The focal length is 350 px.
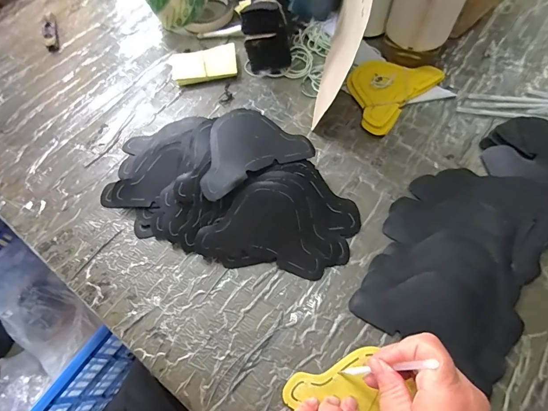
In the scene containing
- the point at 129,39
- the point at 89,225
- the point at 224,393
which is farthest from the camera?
the point at 129,39

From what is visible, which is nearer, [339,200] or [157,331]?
[157,331]

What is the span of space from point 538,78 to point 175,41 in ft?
1.694

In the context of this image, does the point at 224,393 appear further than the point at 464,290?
No

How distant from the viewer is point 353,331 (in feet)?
1.121

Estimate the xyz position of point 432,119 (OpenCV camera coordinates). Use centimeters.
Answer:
(20.1, -11.0, 46.3)

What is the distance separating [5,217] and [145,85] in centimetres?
25.9

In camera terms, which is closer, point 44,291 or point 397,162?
point 397,162

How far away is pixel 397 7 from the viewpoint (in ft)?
1.517

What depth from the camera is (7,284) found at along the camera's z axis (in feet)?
2.467

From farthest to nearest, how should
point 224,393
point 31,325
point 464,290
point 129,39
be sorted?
point 31,325 > point 129,39 > point 464,290 > point 224,393

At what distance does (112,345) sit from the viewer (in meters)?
0.589

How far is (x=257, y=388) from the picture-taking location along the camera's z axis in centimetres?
31.8

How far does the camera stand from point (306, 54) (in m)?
0.518

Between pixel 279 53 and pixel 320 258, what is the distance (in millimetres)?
291

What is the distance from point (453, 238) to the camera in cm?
37.0

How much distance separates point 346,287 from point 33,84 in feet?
1.754

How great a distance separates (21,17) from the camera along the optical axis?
1.883 ft

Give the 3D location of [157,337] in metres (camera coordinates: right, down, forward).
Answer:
(-0.115, 0.131, 0.336)

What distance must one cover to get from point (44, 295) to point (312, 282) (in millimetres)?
673

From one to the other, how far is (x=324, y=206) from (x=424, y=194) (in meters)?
0.115

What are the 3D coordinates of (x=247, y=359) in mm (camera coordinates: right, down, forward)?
(-25, 147, 330)

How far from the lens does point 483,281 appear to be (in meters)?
0.352
